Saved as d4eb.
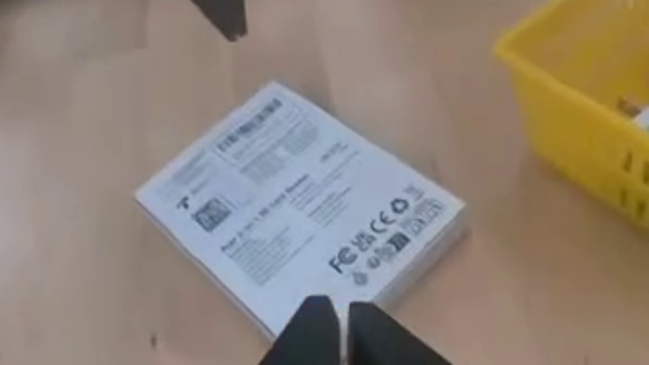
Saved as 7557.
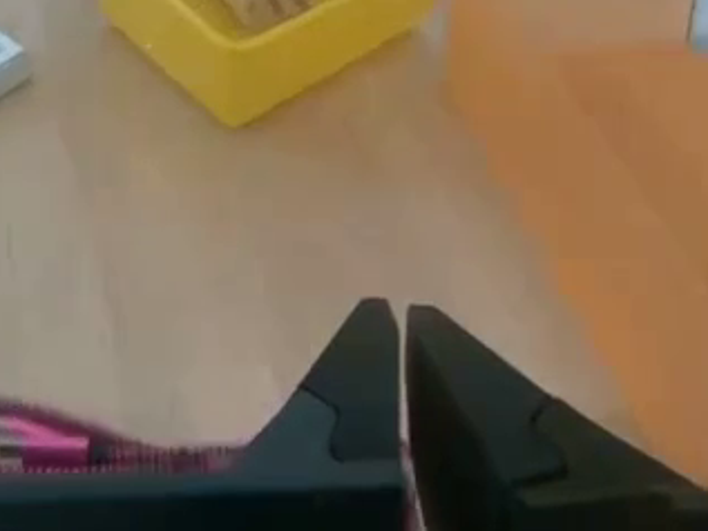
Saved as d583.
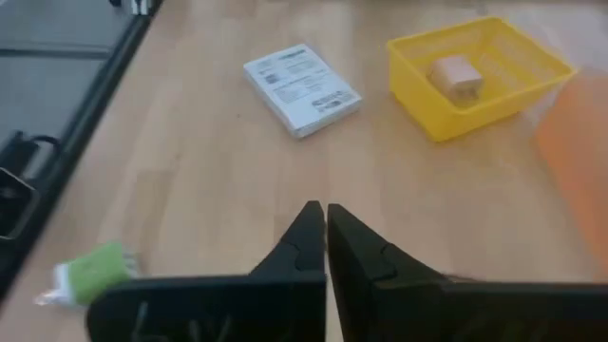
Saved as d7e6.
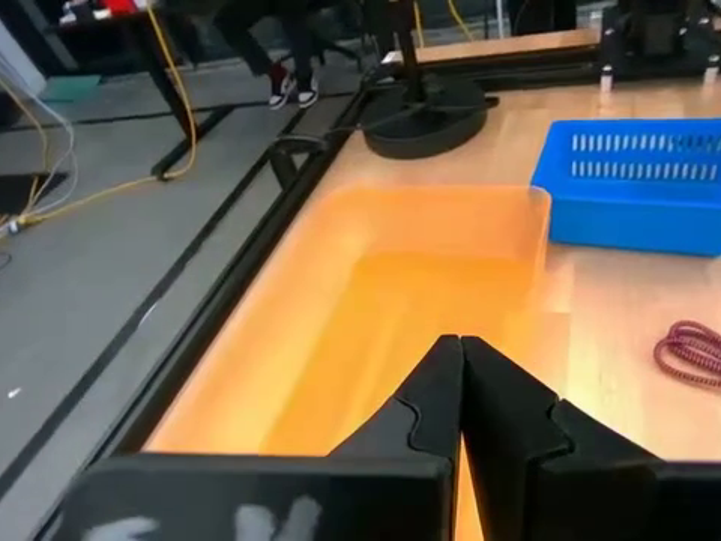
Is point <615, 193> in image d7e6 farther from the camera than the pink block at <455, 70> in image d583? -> Yes.
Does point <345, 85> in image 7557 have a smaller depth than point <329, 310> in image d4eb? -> No.
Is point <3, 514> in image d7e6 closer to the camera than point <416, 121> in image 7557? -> No.
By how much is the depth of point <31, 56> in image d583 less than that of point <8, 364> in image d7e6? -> 0.540 metres.
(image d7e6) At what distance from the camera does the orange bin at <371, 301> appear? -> 0.405 metres.
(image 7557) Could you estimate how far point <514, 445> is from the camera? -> 0.068 metres.
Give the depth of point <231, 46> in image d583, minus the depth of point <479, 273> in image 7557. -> 0.107 metres.
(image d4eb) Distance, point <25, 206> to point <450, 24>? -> 0.225 metres.
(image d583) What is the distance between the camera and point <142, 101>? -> 0.331 metres.
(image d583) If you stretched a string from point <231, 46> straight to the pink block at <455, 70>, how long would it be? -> 0.268 metres.
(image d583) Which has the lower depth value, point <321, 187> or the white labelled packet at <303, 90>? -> Point <321, 187>.
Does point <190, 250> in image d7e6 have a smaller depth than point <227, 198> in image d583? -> No.
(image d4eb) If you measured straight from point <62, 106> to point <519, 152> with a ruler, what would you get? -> 0.238 metres.
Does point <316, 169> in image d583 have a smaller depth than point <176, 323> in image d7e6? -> Yes.
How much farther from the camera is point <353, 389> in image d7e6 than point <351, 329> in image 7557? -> 0.252 metres.
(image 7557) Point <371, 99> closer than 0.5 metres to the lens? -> Yes.
